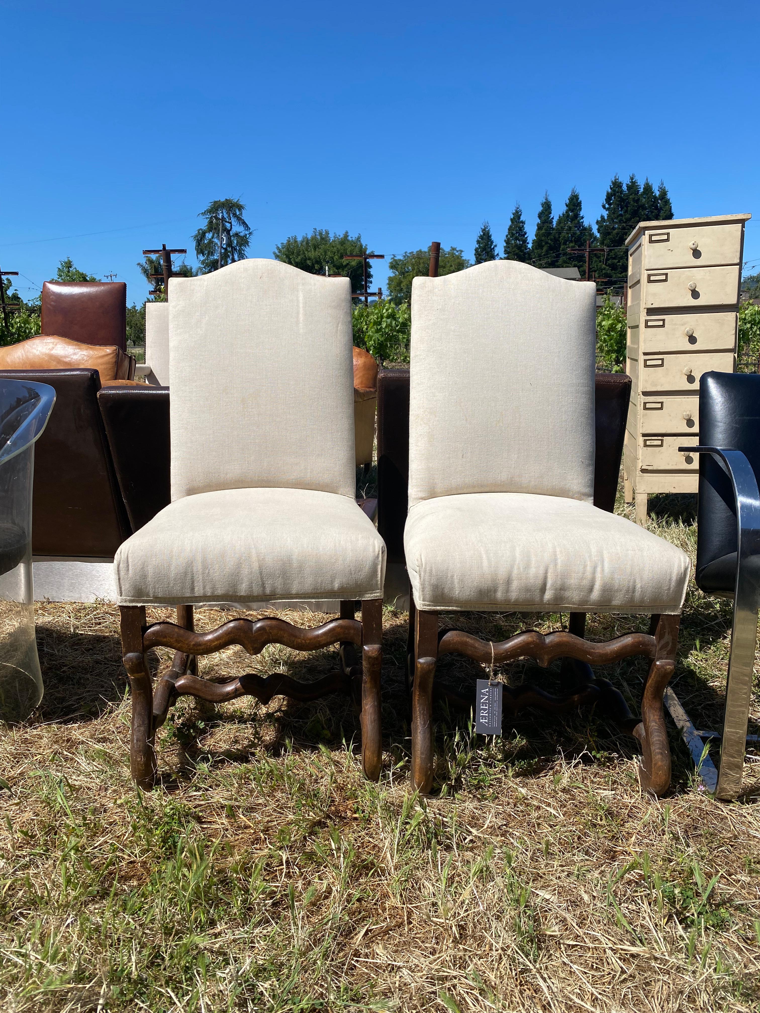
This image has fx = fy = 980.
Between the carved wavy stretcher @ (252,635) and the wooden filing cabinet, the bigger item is the wooden filing cabinet.
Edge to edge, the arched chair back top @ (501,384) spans 0.51m.
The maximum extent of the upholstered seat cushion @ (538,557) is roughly 0.53m.
